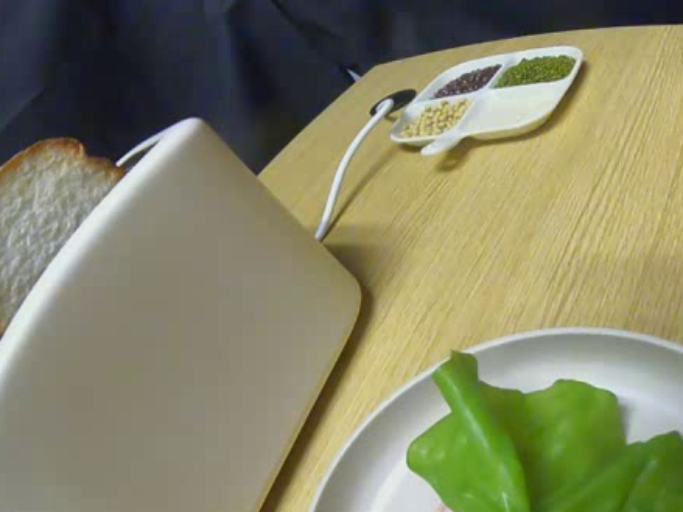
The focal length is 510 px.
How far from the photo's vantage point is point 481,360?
7.96 inches

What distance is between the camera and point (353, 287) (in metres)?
0.299

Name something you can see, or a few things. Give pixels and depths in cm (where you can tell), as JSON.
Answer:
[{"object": "toaster", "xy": [164, 363], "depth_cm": 20.9}, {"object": "bread slice", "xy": [14, 223]}, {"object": "leafy greens", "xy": [567, 472], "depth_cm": 12.9}]

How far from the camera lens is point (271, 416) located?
0.807ft

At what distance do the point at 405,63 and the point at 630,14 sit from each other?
0.316 m

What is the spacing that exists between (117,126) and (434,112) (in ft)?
2.201

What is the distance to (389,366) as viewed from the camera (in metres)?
0.269

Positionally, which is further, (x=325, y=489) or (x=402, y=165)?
(x=402, y=165)

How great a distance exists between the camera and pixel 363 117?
587mm

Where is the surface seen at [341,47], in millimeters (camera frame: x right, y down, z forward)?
(-35, -476, 954)

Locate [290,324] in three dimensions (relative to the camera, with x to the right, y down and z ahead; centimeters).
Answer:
(-2.7, 3.8, 25.7)

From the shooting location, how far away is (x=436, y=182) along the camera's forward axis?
0.384 meters

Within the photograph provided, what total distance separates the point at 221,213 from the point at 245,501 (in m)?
0.159

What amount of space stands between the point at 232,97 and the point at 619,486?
0.977m

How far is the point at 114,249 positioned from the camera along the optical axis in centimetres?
19.5

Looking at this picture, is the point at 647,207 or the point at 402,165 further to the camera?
the point at 402,165

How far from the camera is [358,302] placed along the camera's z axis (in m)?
0.298

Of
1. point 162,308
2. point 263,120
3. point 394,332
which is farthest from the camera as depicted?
point 263,120
